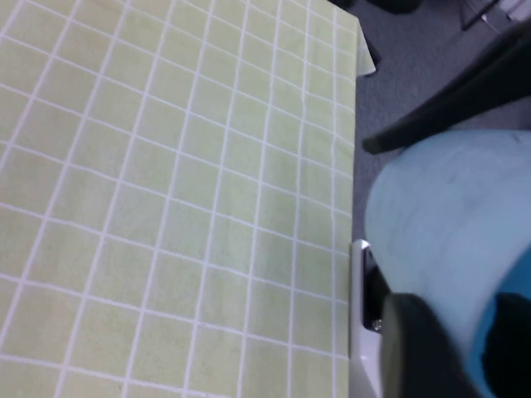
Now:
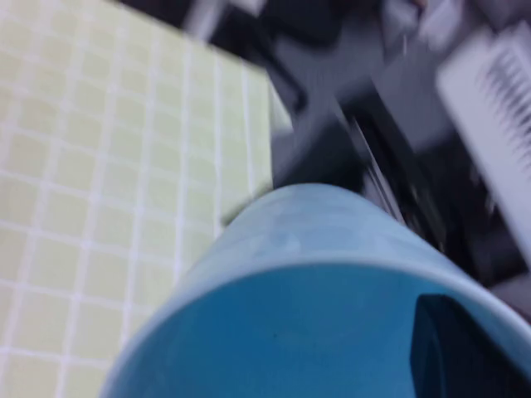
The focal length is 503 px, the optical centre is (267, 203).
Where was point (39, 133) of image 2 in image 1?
[141, 48]
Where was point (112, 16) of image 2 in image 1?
out of view
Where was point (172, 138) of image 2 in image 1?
[263, 67]
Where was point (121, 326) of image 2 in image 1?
[210, 233]
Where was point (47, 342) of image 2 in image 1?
[145, 237]
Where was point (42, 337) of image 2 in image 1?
[141, 232]
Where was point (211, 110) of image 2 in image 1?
[300, 44]
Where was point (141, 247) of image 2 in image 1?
[230, 165]
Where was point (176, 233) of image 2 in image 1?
[262, 157]
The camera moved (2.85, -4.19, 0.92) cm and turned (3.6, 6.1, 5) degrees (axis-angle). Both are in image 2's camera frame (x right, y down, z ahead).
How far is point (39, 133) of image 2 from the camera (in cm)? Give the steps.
Same point in image 1: (141, 48)
Lens distortion: small
Without the rotation = (141, 48) rotated by (-3.6, -6.1, -5) degrees = (73, 91)
Disparity in y = 91 - 133 = -42 px
Pixels from centre = 91 - 203 = -112 px
Depth = (focal length × move down - pixels from centre × move ahead) / disparity = (503 × (-4.19) - (-112) × 0.92) / (-42) = (-2107.57 - (-103.04)) / (-42) = -2004.53 / (-42) = 47.7 cm
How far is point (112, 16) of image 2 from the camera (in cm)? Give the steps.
Same point in image 1: out of view, so can't triangulate
Depth by eye ≈ 63.3 cm
